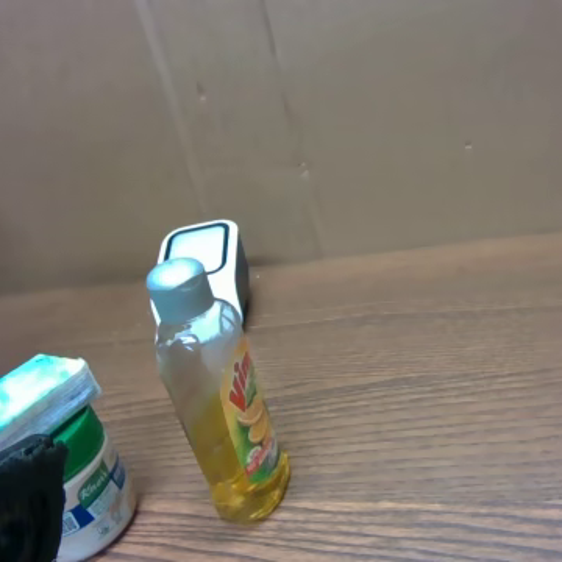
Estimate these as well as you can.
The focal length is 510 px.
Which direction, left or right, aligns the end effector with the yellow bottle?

left

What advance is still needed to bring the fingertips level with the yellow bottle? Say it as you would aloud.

fifteen centimetres

